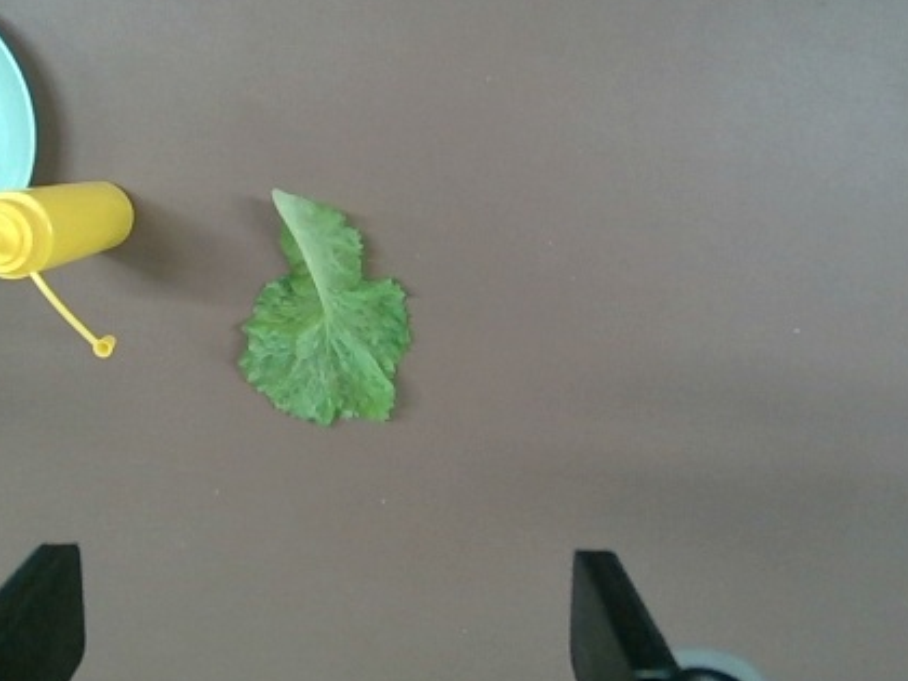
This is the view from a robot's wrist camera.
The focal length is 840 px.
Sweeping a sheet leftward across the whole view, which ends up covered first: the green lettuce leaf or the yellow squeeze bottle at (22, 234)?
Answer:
the green lettuce leaf
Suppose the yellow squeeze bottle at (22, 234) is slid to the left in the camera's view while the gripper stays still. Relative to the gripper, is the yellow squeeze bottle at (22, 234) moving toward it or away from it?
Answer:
away from it
